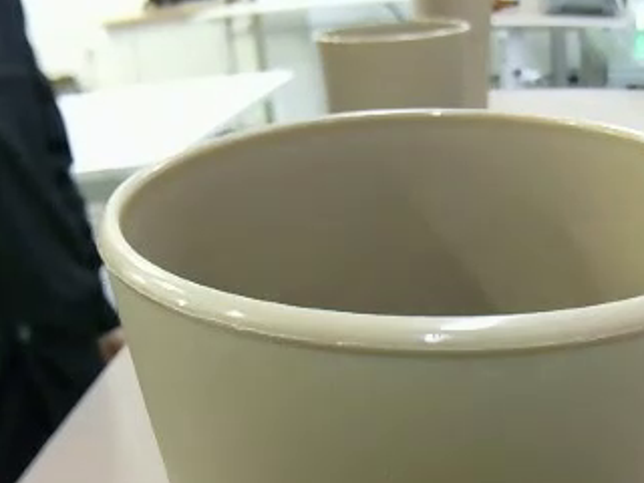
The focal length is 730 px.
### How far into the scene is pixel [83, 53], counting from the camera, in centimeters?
520.7 cm

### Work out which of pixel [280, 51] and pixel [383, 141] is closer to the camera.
pixel [383, 141]

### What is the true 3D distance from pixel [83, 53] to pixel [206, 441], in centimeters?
562.8 cm

